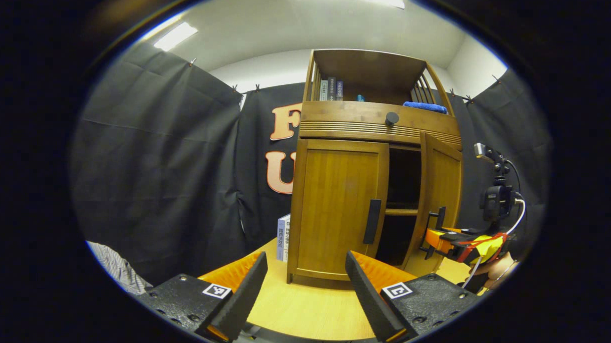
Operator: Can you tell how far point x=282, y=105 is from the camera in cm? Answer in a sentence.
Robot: Measured from the camera, point x=282, y=105 is 110.3 centimetres away.
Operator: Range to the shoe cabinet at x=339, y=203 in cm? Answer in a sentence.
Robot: The camera depth at the shoe cabinet at x=339, y=203 is 42.2 centimetres.
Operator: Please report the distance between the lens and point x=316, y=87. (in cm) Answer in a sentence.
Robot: Looking through the camera, point x=316, y=87 is about 62.7 centimetres away.
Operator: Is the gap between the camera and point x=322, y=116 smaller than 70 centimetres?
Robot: yes
